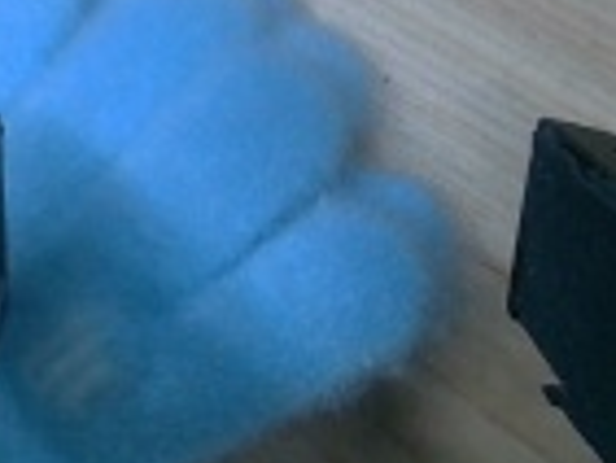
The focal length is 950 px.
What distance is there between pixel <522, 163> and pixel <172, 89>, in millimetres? 46
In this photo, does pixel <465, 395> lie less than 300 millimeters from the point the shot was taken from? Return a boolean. True
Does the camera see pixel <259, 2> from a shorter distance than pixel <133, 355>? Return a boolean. False
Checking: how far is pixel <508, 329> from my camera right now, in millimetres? 122
